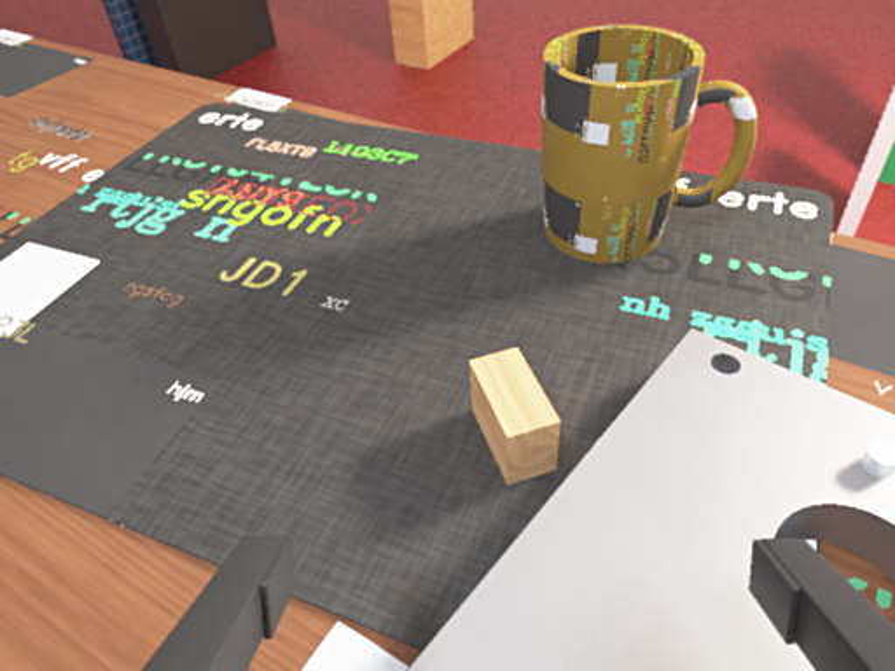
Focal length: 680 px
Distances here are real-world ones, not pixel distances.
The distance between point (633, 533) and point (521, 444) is 4.9 cm.
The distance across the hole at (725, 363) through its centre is 1.2 cm.
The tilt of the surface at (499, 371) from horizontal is 0°.
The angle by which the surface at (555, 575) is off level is 0°.
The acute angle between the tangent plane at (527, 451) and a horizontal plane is 90°.
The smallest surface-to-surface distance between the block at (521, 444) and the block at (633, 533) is 1.3 cm.
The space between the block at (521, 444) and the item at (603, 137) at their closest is 9.8 cm.
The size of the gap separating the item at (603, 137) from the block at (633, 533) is 7.4 cm.
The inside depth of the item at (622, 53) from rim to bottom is 8.9 cm.
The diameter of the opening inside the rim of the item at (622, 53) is 6.2 cm.
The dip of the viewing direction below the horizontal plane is 43°.
